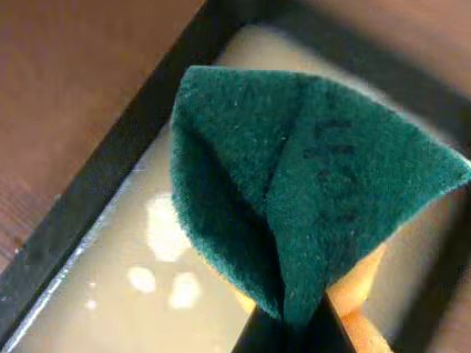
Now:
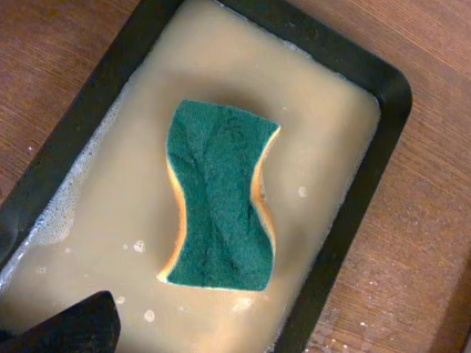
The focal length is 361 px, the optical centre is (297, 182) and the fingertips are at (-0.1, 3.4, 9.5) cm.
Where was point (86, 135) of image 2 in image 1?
[113, 186]
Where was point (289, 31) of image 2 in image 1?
[363, 66]
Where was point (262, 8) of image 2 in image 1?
[328, 37]
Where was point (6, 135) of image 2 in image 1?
[35, 181]
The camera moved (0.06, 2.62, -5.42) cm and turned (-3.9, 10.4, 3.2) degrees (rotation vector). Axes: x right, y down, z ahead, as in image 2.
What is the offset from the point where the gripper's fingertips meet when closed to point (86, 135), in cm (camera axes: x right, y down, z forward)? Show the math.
Same point in image 1: (113, 186)
Lens distortion: small
Corrected for the turn = (113, 186) rotated by (3.9, -10.4, -3.2) degrees = (21, 174)
Shift in x = 21 - 86 = -65 px
Pixels from centre = 21 - 297 = -276 px
Depth = (focal length · move right - pixels from centre · move ahead) / shift = (361 · 0.06 - (-276) · (-5.42)) / (-65) = (21.66 - 1495.92) / (-65) = -1474.26 / (-65) = 22.7 cm
Right of the camera = (x - centre x) · depth / focal length = (86 - 297) · 22.7 / 361 = -13.3 cm
Down from the camera = (y - centre y) · depth / focal length = (135 - 182) · 22.7 / 361 = -3.0 cm
Offset = (right, down, depth) - fingertips = (-13.3, -3.0, 22.7) - (-0.1, 3.4, 9.5) = (-13.2, -6.4, 13.2) cm
If I closed now, would that point be between the fingertips? no
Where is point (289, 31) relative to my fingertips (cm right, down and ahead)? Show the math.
Same point in image 1: (363, 66)
Lens distortion: small
Corrected for the turn = (363, 66) rotated by (3.9, -10.4, -3.2) degrees = (290, 38)
Shift in y = 38 - 31 = 7 px, too small to triangulate
Depth by eye ≈ 26.9 cm
Right of the camera = (x - centre x) · depth / focal length = (289 - 297) · 26.9 / 361 = -0.6 cm
Down from the camera = (y - centre y) · depth / focal length = (31 - 182) · 26.9 / 361 = -11.3 cm
Offset = (right, down, depth) - fingertips = (-0.6, -11.3, 26.9) - (-0.1, 3.4, 9.5) = (-0.5, -14.7, 17.4) cm
If I closed now, would that point be between the fingertips? no
